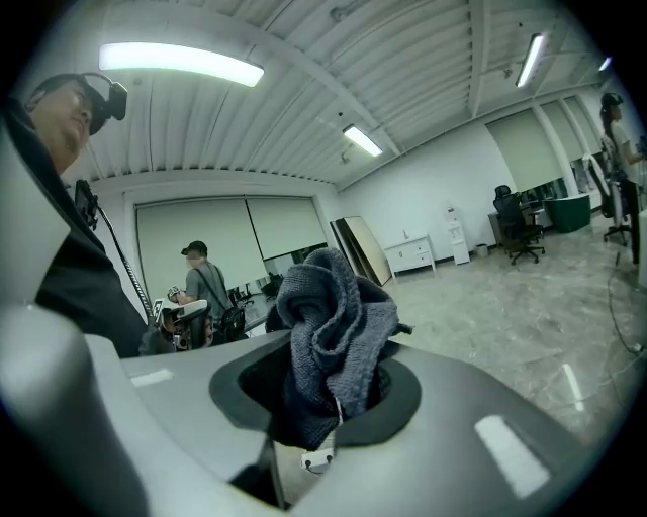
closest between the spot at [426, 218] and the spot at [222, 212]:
the spot at [222, 212]
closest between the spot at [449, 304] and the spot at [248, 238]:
the spot at [449, 304]
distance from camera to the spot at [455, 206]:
2.62 m
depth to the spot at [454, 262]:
2.77 m
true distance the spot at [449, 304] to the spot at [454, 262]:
1.87 m
